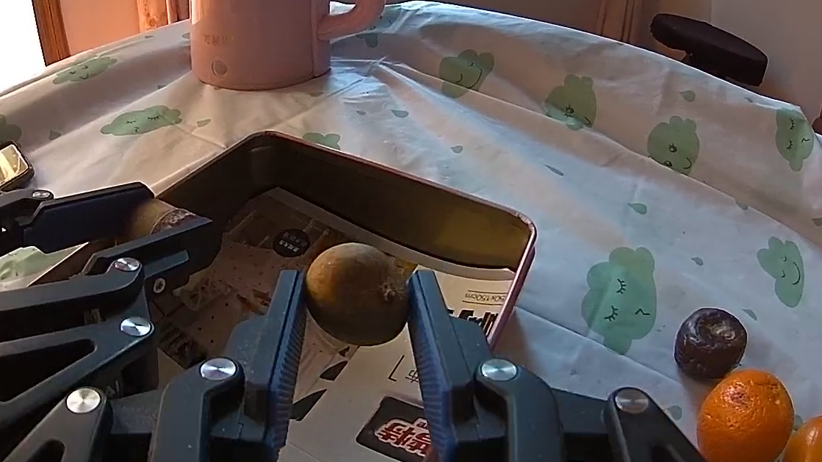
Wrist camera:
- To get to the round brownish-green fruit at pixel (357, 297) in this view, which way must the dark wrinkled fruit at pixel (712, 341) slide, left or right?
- Left.
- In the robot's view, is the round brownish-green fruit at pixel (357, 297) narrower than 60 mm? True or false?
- True.
